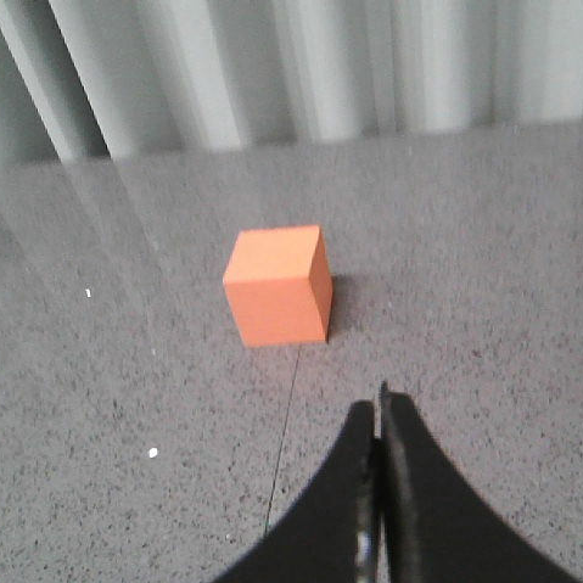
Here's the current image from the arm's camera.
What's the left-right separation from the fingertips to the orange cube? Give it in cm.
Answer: left by 6.8 centimeters
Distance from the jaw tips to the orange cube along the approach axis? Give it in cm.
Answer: approx. 27.0 centimeters
